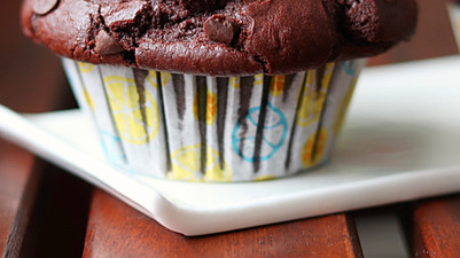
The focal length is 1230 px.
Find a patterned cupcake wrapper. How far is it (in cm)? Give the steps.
Position in the image: (215, 120)
Edge pixels: (82, 107), (343, 120)
Apparent span = sqrt((343 - 82)^2 + (120 - 107)^2) = 261 px
True span: about 5.5 cm
Distance = focal length * true span / apparent span = 1230 * 5.5 / 261 = 25.9 cm
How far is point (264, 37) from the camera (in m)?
0.24
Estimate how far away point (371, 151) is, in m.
0.27
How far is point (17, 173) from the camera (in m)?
0.27
